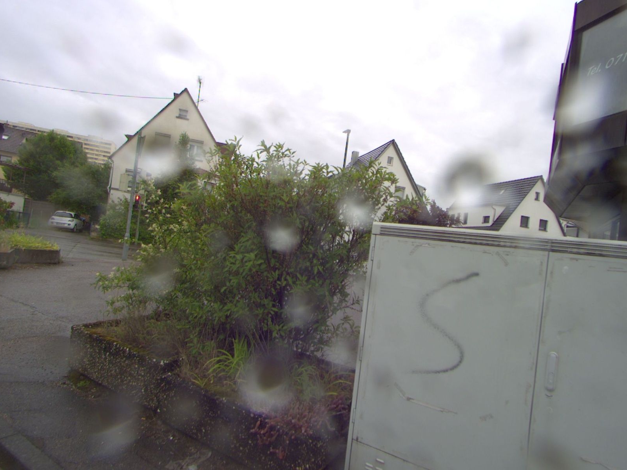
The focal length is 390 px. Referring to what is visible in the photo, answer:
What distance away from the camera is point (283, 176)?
109 inches

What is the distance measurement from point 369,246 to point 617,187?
857cm

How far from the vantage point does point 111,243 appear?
2348cm

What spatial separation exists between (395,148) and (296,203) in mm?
782

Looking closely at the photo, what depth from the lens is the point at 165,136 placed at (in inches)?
1101

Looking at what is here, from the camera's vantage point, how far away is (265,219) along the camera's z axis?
2617 mm

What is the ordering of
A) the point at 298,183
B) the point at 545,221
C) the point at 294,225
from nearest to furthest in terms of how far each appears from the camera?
the point at 294,225
the point at 298,183
the point at 545,221

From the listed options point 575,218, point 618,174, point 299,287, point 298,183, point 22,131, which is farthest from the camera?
point 22,131

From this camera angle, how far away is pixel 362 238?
2.87 metres

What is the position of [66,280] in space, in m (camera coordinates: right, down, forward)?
(-4.83, 0.87, 7.60)

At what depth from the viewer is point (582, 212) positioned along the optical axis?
11.6m

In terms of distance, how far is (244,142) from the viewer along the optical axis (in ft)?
9.22

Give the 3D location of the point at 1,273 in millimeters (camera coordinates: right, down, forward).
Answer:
(-6001, 728, 7480)

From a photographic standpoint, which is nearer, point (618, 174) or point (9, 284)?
point (9, 284)

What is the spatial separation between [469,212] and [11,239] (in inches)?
1548

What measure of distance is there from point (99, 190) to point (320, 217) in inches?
1257

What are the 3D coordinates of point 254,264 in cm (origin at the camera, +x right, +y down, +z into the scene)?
(-39, 19, 259)

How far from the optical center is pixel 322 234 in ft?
10.8

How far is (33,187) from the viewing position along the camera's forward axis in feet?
123

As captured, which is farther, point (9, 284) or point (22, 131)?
point (22, 131)

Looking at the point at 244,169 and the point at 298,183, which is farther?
the point at 298,183

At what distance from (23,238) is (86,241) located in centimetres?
1482

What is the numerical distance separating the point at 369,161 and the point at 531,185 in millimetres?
40151
